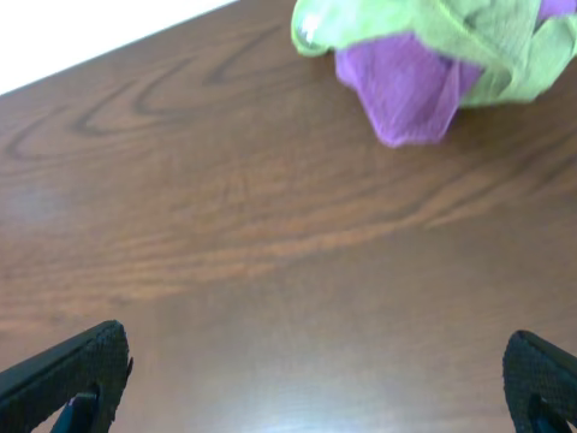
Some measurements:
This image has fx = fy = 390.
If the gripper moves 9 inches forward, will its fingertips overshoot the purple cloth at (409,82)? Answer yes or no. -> no
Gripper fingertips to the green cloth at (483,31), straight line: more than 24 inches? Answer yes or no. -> no
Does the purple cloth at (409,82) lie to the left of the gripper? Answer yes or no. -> no
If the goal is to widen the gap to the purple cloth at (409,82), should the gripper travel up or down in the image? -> down
